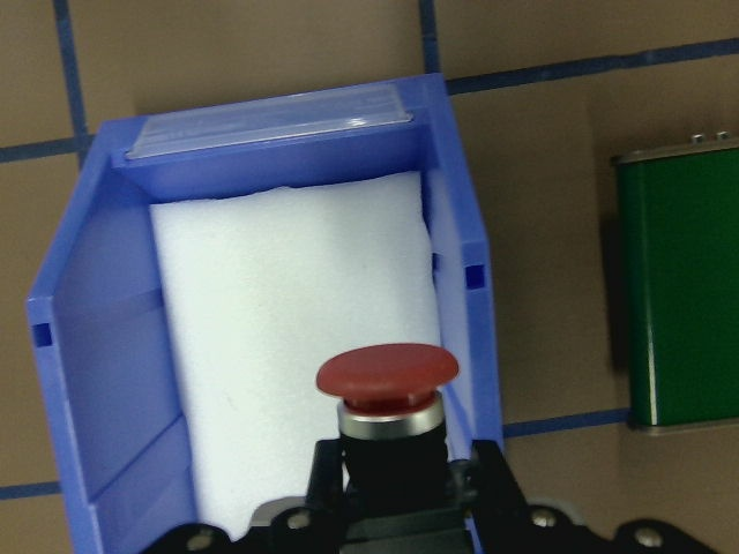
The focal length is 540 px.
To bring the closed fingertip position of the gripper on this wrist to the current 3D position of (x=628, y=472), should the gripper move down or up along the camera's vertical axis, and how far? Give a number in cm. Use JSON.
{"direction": "down", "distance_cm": 8.0}

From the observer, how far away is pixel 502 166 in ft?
1.176

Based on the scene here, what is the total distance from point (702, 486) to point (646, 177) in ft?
0.788

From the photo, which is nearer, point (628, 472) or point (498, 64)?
point (498, 64)

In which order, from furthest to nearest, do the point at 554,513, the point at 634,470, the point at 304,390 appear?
the point at 634,470, the point at 304,390, the point at 554,513

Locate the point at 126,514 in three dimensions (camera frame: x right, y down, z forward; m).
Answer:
(-0.124, 0.118, 0.269)

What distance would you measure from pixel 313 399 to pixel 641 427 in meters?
0.198

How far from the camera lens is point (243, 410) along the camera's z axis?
13.71 inches

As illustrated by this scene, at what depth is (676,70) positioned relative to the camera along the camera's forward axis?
351 mm

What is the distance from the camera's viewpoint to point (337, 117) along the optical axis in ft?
0.975

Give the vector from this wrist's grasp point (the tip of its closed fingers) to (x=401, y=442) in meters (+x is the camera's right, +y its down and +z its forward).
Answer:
(-0.005, -0.013, -0.015)

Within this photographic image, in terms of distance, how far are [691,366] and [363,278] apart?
19.5cm

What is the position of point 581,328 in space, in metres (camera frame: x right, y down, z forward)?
(0.144, 0.034, 0.369)

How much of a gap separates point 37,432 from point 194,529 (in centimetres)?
35.1

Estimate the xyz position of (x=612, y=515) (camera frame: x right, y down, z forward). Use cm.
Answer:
(17.3, 17.0, 38.4)

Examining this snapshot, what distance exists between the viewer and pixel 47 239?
0.367m

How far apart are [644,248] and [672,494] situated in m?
0.203

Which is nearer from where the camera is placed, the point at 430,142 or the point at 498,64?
the point at 430,142

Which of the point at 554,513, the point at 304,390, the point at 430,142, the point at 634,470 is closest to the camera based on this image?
the point at 554,513

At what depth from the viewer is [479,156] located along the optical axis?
358 mm

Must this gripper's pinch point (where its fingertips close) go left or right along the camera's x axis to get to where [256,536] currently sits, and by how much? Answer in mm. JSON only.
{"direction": "left", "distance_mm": 37}

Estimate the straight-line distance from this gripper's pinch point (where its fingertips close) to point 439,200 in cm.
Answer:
15.1

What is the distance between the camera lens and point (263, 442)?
35.1cm

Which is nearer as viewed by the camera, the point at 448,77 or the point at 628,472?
the point at 448,77

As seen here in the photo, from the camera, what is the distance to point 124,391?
0.932ft

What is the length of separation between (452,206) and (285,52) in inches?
7.29

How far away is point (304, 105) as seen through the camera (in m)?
0.307
